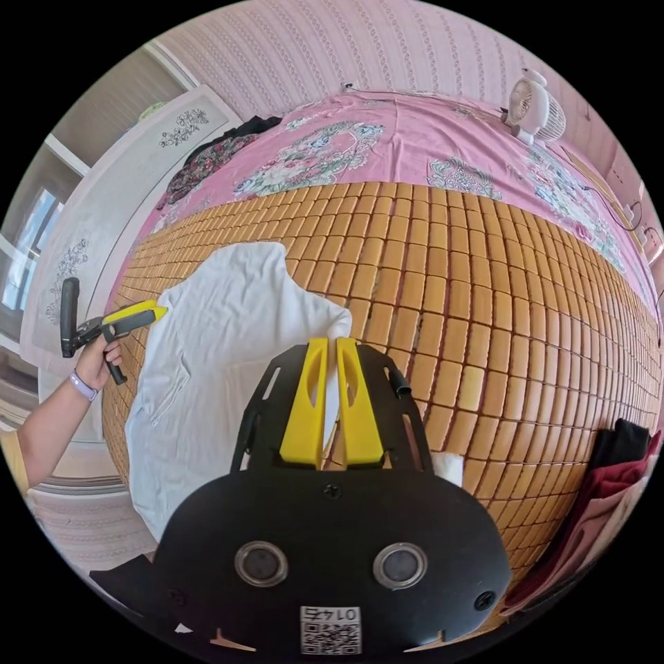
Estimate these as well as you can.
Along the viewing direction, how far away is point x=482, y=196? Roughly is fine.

~17 centimetres.

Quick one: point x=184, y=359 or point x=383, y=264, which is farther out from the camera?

Point x=184, y=359.

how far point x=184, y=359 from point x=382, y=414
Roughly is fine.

~28 centimetres.

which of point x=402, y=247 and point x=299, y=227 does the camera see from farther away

Point x=299, y=227.

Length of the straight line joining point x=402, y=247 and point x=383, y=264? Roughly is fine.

~3 centimetres.

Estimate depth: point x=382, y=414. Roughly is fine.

~7 centimetres.

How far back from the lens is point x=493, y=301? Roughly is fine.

~14 centimetres.

